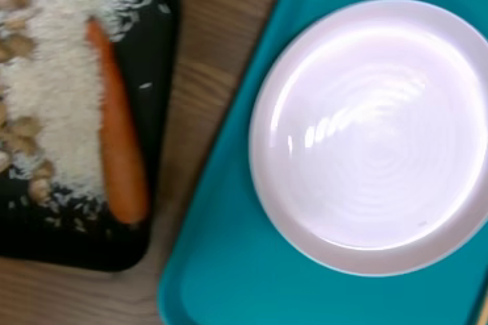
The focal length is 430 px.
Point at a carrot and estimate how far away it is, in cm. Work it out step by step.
Location: (126, 187)
Edges: (96, 22), (133, 224)
Span in pixels = √((133 - 96)² + (224 - 22)²) = 205 px
True span ≈ 12.6 cm
Depth = focal length · true span / span in pixels = 430 · 12.6 / 205 = 26.4 cm
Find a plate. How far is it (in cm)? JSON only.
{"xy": [384, 136], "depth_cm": 30.5}
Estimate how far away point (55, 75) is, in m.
0.261
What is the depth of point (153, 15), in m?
0.271
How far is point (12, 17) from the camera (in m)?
0.256
